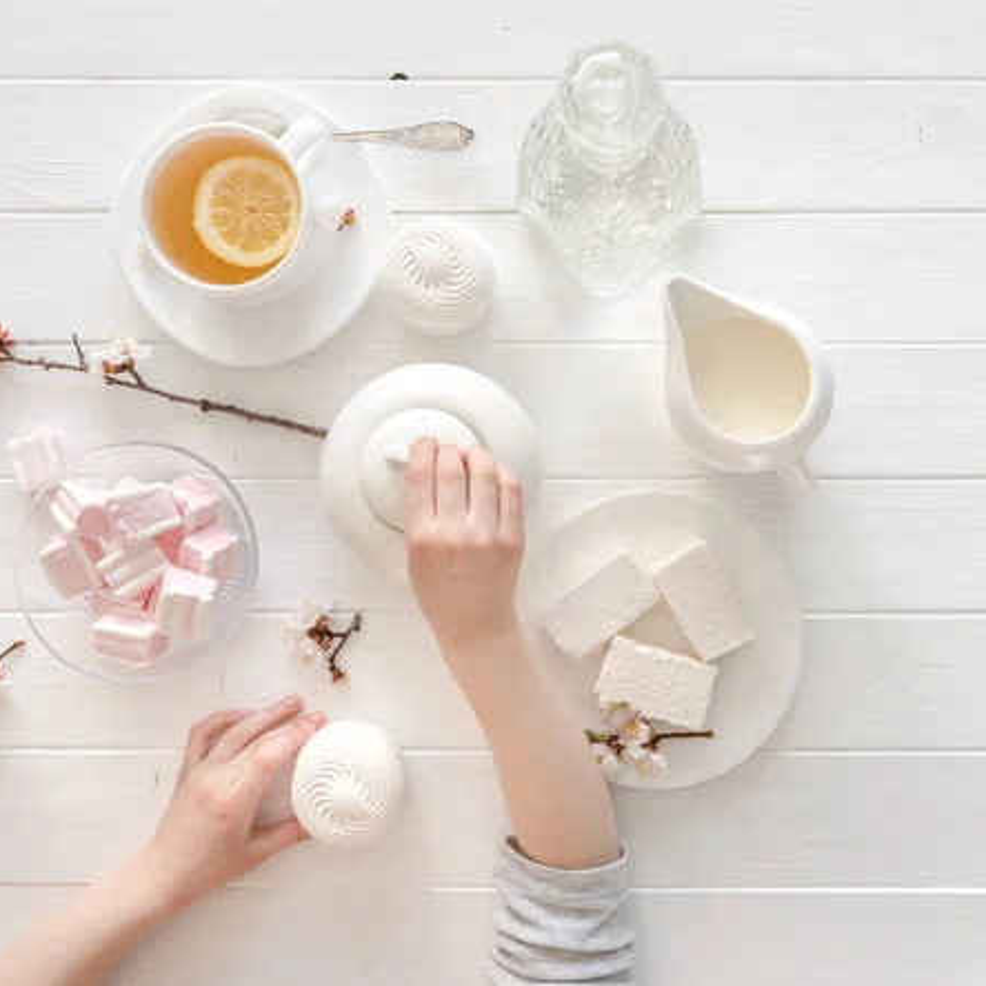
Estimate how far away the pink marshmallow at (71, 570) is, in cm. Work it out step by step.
Edges: (54, 537), (87, 595)
Physical size: about 4.8 cm
Size in pixels = sqrt((87 - 54)^2 + (595 - 537)^2) = 67 px
Focal length: about 1180 px
Depth = focal length * physical size / size in pixels = 1180 * 4.8 / 67 = 84.5 cm
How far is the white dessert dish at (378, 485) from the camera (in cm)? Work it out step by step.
Edges: (328, 515), (522, 407)
Physical size: about 15.4 cm
Size in pixels = sqrt((522 - 328)^2 + (515 - 407)^2) = 222 px
Depth = focal length * physical size / size in pixels = 1180 * 15.4 / 222 = 81.9 cm
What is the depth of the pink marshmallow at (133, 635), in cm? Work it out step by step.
Edges: (91, 634), (167, 641)
Physical size: about 5.6 cm
Size in pixels = sqrt((167 - 91)^2 + (641 - 634)^2) = 76 px
Depth = focal length * physical size / size in pixels = 1180 * 5.6 / 76 = 86.9 cm
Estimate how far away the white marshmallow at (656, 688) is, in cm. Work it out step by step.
Edges: (600, 668), (709, 703)
Physical size: about 8.5 cm
Size in pixels = sqrt((709 - 600)^2 + (703 - 668)^2) = 114 px
Depth = focal length * physical size / size in pixels = 1180 * 8.5 / 114 = 88.0 cm
